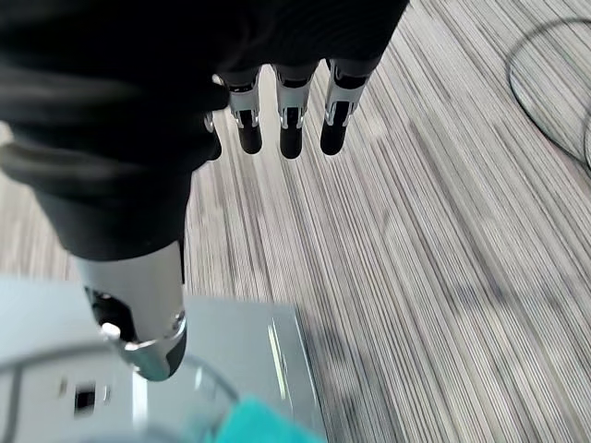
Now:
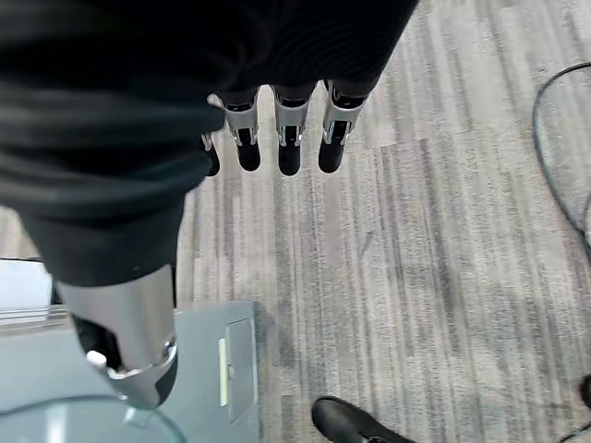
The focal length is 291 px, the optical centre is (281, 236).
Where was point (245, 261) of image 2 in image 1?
[278, 269]
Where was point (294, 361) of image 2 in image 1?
[344, 352]
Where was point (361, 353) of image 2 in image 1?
[409, 330]
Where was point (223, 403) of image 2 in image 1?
[280, 396]
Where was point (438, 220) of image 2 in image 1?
[446, 183]
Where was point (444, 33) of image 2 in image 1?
[404, 36]
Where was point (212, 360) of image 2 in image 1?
[261, 351]
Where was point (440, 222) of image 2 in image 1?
[449, 184]
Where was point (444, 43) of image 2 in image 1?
[406, 44]
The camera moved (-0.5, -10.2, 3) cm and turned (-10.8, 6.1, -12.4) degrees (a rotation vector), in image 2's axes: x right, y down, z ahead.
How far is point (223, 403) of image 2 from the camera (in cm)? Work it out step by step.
In image 1: (280, 396)
Lens distortion: small
Corrected for the turn = (280, 396) rotated by (10.8, -6.1, 12.4) degrees = (224, 325)
Shift in y = 325 - 403 = -78 px
Pixels from centre = 325 - 236 = 89 px
Depth = (focal length * move down - pixels from centre * move ahead) / shift = (291 * (-10.2) - 89 * 3) / (-78) = (-2968.2 - 267) / (-78) = -3235.2 / (-78) = 41.5 cm
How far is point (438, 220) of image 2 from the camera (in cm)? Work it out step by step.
In image 1: (446, 183)
Lens distortion: small
Corrected for the turn = (446, 183) rotated by (10.8, -6.1, 12.4) degrees = (426, 163)
Shift in y = 163 - 220 = -57 px
Pixels from centre = 163 - 236 = -73 px
Depth = (focal length * move down - pixels from centre * move ahead) / shift = (291 * (-10.2) - (-73) * 3) / (-57) = (-2968.2 - (-219)) / (-57) = -2749.2 / (-57) = 48.2 cm
